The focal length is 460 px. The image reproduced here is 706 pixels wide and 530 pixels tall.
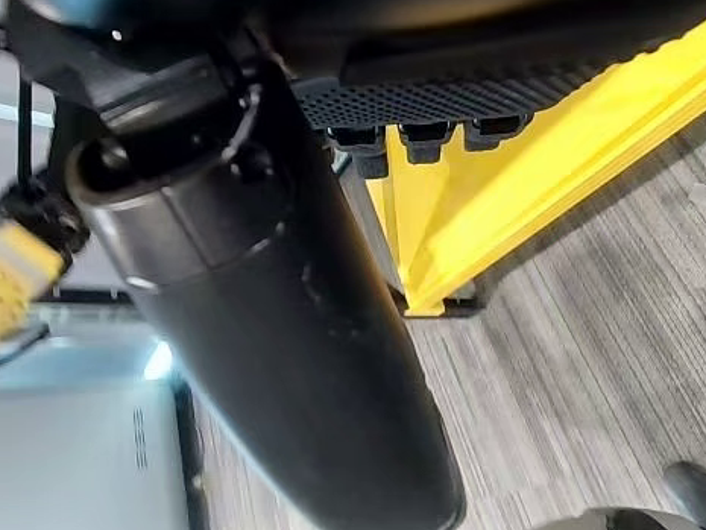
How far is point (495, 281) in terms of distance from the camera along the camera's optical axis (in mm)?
947

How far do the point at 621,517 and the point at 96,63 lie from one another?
1.624ft

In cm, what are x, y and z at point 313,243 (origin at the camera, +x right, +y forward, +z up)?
(-0.6, 7.2, 0.3)

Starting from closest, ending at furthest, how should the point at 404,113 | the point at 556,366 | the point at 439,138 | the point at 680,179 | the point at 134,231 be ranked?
the point at 134,231 < the point at 404,113 < the point at 439,138 < the point at 680,179 < the point at 556,366

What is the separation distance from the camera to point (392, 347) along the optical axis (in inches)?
3.34

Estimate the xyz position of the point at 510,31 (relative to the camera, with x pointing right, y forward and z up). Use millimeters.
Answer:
(23, 68, 34)

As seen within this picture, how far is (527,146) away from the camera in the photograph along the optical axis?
0.642 m

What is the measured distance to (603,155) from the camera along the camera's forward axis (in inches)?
22.02

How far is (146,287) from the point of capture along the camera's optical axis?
70mm

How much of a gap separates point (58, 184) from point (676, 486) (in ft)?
2.864

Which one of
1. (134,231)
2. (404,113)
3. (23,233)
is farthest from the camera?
(23,233)

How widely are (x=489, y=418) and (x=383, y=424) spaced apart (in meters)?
0.931

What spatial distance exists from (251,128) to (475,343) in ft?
3.181

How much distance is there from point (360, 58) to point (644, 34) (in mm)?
43

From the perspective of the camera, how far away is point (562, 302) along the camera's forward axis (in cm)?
82.2

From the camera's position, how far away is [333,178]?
7.7cm

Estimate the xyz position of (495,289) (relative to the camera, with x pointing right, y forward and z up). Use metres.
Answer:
(0.299, 0.945, -0.049)

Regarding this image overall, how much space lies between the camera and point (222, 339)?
0.072 metres

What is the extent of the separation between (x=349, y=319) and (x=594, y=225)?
83.3 centimetres

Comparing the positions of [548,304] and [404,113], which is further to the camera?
[548,304]

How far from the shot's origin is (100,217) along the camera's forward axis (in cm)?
6.5

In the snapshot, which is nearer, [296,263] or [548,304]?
[296,263]

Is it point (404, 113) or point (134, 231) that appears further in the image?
point (404, 113)
